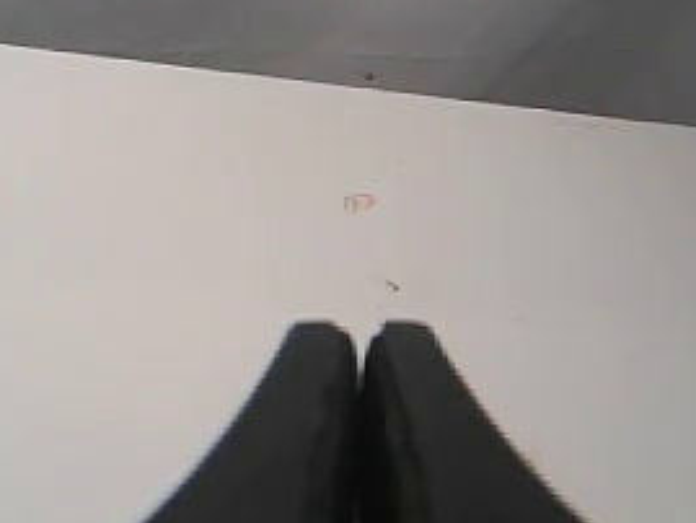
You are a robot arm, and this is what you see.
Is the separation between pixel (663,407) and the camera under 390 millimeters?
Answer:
nope
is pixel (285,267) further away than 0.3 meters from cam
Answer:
yep
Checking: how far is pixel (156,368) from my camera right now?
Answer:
48.0 centimeters
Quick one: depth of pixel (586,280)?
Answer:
57.6 centimeters
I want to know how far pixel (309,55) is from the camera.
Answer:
101.3 centimeters
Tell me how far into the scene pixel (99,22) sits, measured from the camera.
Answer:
99.4 centimeters
